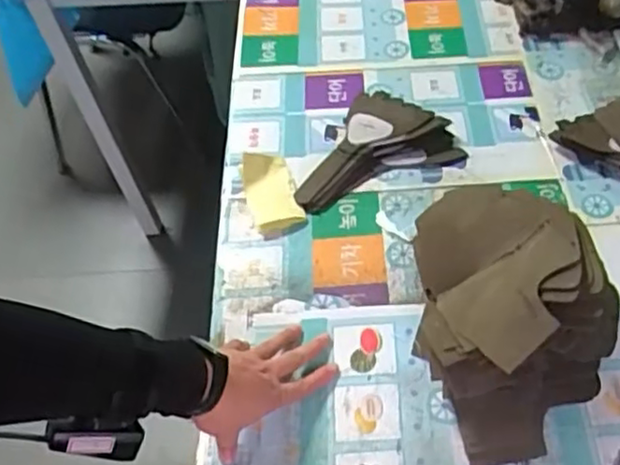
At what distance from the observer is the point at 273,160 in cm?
89.6

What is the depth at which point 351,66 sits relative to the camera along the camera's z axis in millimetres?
1036

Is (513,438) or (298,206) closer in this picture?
(513,438)

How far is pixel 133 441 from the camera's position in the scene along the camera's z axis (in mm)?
552

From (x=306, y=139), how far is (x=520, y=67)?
354mm

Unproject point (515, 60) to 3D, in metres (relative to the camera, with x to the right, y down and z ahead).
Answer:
(0.319, -0.268, 1.020)

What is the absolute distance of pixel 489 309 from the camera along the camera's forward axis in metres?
0.621

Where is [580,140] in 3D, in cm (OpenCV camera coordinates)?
(36.7, -12.5, 88.3)

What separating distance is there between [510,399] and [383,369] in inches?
5.36

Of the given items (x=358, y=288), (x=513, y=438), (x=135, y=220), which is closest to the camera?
(x=513, y=438)

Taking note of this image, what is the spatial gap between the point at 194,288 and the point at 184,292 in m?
0.027

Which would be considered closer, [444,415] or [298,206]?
[444,415]

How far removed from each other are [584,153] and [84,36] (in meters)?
1.423

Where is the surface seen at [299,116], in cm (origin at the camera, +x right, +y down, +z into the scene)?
(-1.3, -16.4, 96.1)

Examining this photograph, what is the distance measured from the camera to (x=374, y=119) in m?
0.913

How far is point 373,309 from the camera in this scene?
746 mm

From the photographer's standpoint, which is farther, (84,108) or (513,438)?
(84,108)

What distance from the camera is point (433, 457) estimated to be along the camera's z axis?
2.117 feet

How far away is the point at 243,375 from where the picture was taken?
618 millimetres

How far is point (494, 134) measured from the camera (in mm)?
913

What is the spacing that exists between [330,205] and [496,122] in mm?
278

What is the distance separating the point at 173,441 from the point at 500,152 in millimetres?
895

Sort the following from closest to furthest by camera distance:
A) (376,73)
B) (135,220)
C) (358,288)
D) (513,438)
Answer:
(513,438), (358,288), (376,73), (135,220)
